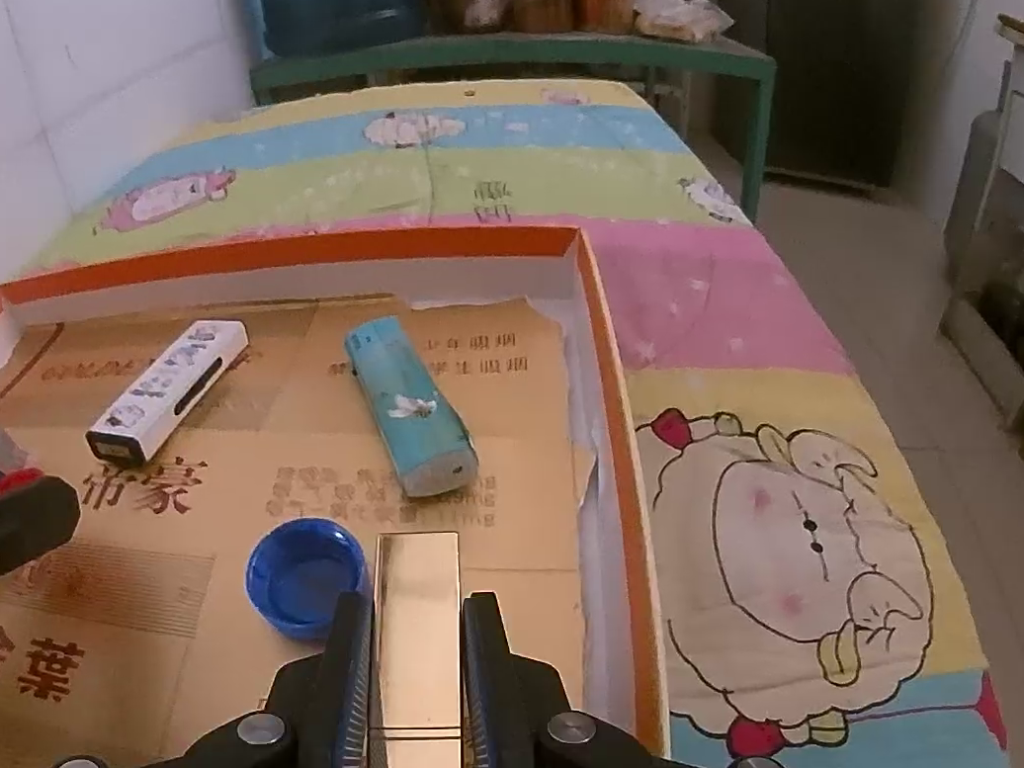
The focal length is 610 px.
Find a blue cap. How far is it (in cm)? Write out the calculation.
Pixel: (303, 562)
Edge pixels: (264, 617), (349, 533)
Span in pixels = √((349 - 264)² + (617 - 533)²) = 120 px
True span ≈ 3.0 cm
Depth = focal length · true span / span in pixels = 610 · 3.0 / 120 = 15.2 cm
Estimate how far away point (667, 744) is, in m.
0.094
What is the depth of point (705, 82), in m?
1.675
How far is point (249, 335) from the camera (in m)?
0.246
